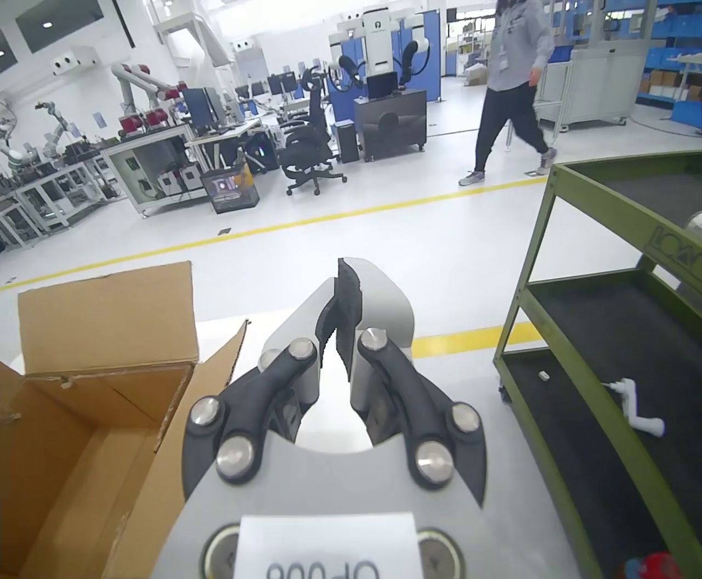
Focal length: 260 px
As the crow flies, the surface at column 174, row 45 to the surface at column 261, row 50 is 1.55 m.
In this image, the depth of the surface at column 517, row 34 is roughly 1.56 m.
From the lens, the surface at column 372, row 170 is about 3.07 m away.
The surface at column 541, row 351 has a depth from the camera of 0.89 m.
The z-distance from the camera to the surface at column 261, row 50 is 4.62 m.
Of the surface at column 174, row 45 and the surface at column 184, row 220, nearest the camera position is the surface at column 184, row 220.
